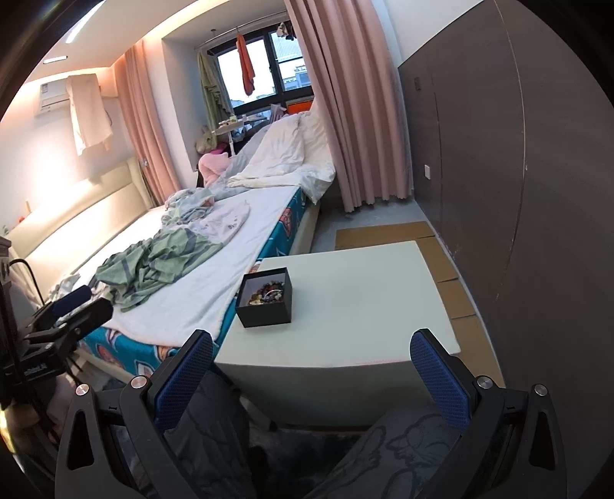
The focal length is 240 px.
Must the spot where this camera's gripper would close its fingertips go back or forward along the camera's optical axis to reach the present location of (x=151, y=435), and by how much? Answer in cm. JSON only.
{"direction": "back", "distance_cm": 8.7}

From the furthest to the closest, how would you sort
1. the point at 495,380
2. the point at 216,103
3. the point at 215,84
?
the point at 216,103 → the point at 215,84 → the point at 495,380

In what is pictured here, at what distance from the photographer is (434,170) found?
48.71 inches

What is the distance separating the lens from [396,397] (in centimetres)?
39.4

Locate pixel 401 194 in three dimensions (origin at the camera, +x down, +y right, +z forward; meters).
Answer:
(-0.587, 0.770, 1.829)

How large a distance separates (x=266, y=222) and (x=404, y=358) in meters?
0.75

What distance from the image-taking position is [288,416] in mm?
526

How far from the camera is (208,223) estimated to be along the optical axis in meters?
0.95

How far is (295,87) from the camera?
2.28 meters

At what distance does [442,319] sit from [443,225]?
1.10 m

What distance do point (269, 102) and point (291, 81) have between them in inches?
14.98

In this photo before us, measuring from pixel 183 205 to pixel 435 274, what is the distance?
145.0 cm

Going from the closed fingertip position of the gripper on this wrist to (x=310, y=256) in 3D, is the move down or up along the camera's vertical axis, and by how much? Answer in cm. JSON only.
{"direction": "up", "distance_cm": 5.6}

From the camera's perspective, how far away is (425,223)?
1.54 metres

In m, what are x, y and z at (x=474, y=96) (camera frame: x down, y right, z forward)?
(-0.617, 0.605, 0.541)

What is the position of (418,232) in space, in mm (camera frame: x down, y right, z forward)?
(-214, 726, 1468)

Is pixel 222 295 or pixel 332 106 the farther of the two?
pixel 332 106

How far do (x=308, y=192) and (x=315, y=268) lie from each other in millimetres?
896

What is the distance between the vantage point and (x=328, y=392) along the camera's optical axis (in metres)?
0.40

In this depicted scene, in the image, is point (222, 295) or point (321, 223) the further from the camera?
point (321, 223)

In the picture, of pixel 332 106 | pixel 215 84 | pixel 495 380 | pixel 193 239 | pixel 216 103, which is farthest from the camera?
pixel 216 103

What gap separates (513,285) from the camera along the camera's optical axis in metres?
0.56

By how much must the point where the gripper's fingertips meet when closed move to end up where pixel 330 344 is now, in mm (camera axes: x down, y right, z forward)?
(103, 35, 268)

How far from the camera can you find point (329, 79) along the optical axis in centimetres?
133.3

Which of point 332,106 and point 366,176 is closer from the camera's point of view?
point 332,106

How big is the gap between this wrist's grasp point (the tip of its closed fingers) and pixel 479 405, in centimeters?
9.5

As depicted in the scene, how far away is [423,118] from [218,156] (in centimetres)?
171.0
